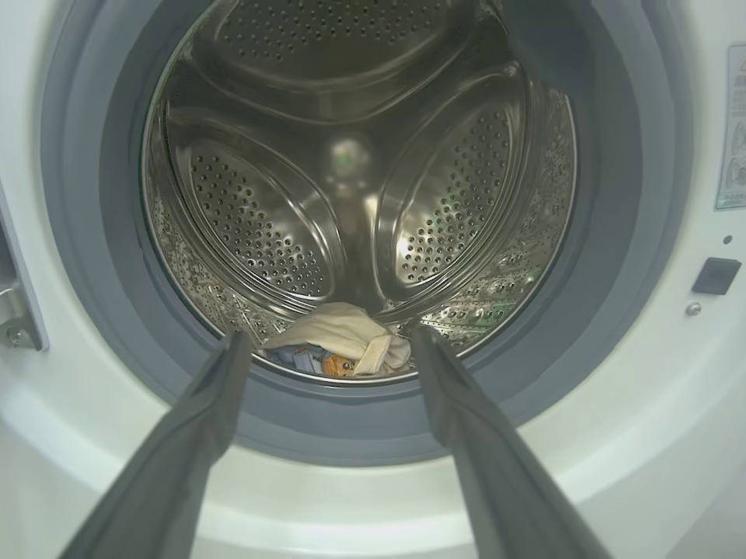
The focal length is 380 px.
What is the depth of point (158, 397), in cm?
24.5
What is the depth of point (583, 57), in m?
0.18
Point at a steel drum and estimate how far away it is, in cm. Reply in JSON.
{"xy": [280, 218], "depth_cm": 54.9}
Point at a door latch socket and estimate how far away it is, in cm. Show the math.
Pixel: (716, 276)
Opposite edges: (707, 293), (725, 258)
Apparent size = √((725 − 707)² + (293 − 258)²) = 39 px
Real size ≈ 2.2 cm
Distance = focal length × real size / apparent size = 380 × 2.2 / 39 = 21.4 cm
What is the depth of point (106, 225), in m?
0.19
